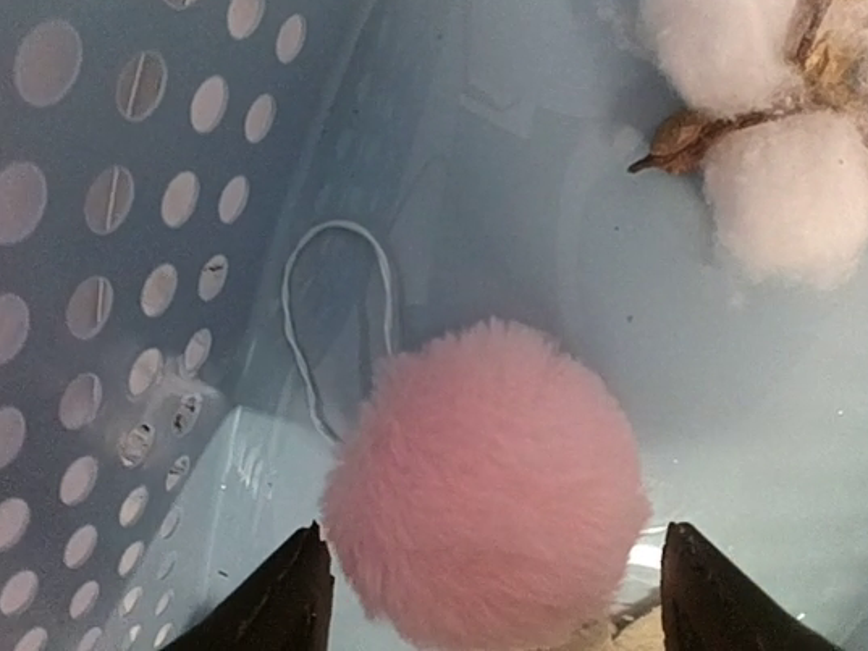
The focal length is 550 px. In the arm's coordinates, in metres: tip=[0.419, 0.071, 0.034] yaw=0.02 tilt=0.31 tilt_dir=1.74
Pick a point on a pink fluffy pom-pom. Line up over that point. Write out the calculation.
Pink fluffy pom-pom: pixel (487, 509)
Where the gripper would land: (499, 495)
Gap right in the image ≈ 0.000 m
Gap up in the image ≈ 0.024 m, ignoring height (the point only appears below the landing spot because of the viewpoint)
Image right, in the arm's axes = (cos(yaw), sin(yaw)) = (cos(0.02), sin(0.02)) = (1.000, 0.020)
Image up, in the arm's axes = (-sin(yaw), cos(yaw)) = (-0.020, 1.000)
Move = gap right * image right + gap up * image up = 0.000 * (1.000, 0.020) + 0.024 * (-0.020, 1.000) = (0.000, 0.024) m
New position = tip + move = (0.419, 0.071) + (0.000, 0.024) = (0.419, 0.095) m
Distance to move = sqrt(0.000^2 + 0.024^2) = 0.024 m
Lined up before the move (within 0.02 m)? 0.024 >= 0.02, so no
